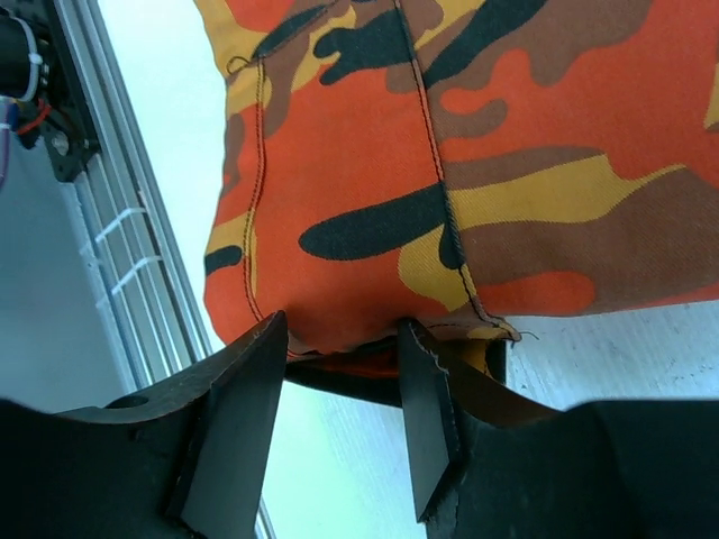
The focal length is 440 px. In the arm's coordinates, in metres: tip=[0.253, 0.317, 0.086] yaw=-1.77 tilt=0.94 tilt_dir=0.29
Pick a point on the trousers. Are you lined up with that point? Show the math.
Trousers: pixel (449, 146)
Where the gripper would land if it went straight down: (341, 325)
Offset right in the picture ≈ 0.032 m
Offset up in the picture ≈ 0.059 m
Picture right, in the arm's axes = (cos(yaw), sin(yaw)) = (cos(-1.77), sin(-1.77)) = (-0.198, -0.980)
Picture up, in the arm's axes = (-sin(yaw), cos(yaw)) = (0.980, -0.198)
Move = offset right × picture right + offset up × picture up = 0.032 × (-0.198, -0.980) + 0.059 × (0.980, -0.198) = (0.051, -0.043) m
Target = tip + move = (0.253, 0.317) + (0.051, -0.043) = (0.304, 0.274) m
Distance to move = √(0.051² + (-0.043)²) = 0.067 m
Lined up (within 0.02 m)? 0.067 ≥ 0.02, so no
